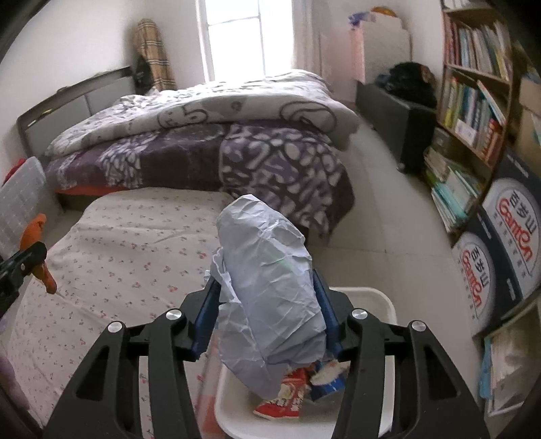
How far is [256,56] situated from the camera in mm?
1823

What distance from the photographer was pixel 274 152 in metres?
0.423

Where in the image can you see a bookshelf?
(473,101)

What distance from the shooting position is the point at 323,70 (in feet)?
5.492

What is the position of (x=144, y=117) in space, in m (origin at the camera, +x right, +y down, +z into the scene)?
(-0.454, -0.401, 0.608)

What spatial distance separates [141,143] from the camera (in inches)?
21.82

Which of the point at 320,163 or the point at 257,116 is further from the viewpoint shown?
the point at 257,116

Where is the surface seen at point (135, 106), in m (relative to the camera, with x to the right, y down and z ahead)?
(-1.145, -1.024, 1.339)

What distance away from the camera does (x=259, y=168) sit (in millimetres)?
439

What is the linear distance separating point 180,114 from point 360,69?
1.711 m

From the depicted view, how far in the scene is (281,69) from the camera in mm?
1881

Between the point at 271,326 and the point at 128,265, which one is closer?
the point at 271,326

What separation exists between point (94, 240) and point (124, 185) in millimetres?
276

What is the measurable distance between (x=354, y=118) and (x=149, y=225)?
568 mm

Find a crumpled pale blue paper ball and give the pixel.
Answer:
[267, 284]

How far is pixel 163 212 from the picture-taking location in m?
0.414

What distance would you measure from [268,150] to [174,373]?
0.431 m

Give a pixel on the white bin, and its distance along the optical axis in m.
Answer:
(382, 304), 0.252 m

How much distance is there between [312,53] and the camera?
156.9 centimetres

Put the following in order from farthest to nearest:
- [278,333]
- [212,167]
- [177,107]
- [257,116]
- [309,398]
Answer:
[177,107] > [257,116] > [212,167] > [309,398] > [278,333]
